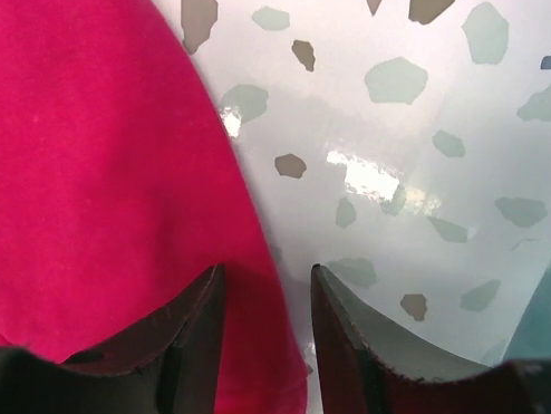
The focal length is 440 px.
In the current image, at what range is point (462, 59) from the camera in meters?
0.140

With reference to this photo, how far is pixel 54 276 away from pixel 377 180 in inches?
4.52

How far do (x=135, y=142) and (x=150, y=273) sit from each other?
4.4 centimetres

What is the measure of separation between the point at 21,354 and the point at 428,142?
0.135 m

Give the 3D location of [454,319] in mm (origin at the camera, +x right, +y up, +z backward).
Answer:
(64, -40, -154)

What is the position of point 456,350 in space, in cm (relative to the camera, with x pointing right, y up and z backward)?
(6.5, -5.2, -15.6)

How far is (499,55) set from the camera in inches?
5.51

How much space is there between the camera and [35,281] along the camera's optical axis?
0.149 m

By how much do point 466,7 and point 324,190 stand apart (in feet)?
0.235

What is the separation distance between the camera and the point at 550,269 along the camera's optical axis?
15.1 centimetres

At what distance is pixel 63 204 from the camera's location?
145 millimetres

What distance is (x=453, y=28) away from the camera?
0.139 meters

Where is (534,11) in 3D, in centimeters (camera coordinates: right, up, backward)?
(8.0, 6.1, -13.8)

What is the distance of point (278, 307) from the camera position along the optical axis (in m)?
0.151

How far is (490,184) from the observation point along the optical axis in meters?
0.147

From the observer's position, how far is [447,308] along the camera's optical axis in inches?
6.05

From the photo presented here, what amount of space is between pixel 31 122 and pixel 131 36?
1.69 inches
